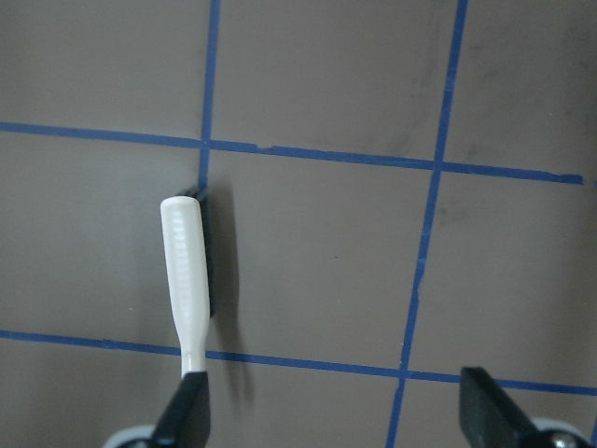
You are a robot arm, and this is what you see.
how far away is the point at (264, 30) from the camera in this shot
Approximately 0.430 m.
Find the depth of the point at (415, 295).
Approximately 0.477 m.
Camera distance of the point at (275, 420)?
Approximately 0.508 m.
